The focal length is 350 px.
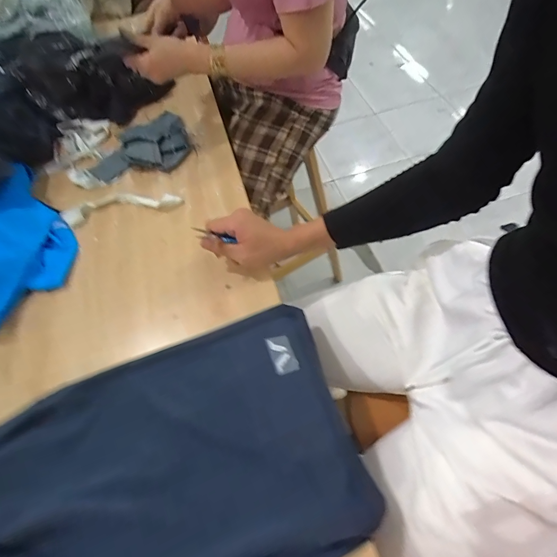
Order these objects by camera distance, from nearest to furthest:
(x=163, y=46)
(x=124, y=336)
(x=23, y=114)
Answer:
(x=124, y=336) → (x=163, y=46) → (x=23, y=114)

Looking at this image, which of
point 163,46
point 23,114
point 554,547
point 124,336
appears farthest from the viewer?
point 23,114

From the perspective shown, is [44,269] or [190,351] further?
[44,269]

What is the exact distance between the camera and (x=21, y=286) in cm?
56.4

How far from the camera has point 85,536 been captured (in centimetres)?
37.7

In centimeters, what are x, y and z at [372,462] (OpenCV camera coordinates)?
(13.9, 27.1, 50.9)

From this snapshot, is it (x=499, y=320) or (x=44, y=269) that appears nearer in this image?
(x=499, y=320)

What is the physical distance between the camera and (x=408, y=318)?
1.640 ft

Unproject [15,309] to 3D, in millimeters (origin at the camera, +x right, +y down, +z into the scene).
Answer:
(-418, 48, 549)

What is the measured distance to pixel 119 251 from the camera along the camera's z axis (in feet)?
2.04

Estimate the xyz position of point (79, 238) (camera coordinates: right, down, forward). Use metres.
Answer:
(-0.357, -0.071, 0.622)

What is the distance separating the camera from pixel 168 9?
26.21 inches

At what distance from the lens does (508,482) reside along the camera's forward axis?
1.244ft

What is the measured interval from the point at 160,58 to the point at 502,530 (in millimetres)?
843

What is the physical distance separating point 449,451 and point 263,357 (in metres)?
0.26

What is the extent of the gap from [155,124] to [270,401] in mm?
636

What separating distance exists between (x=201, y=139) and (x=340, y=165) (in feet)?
3.91

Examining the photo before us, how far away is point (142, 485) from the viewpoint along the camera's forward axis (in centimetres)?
40.5

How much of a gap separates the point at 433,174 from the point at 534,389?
0.881ft

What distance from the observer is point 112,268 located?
0.61 meters

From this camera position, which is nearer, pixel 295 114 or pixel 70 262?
pixel 70 262

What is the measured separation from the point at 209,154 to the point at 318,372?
511 mm

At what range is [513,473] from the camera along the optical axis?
38.1cm
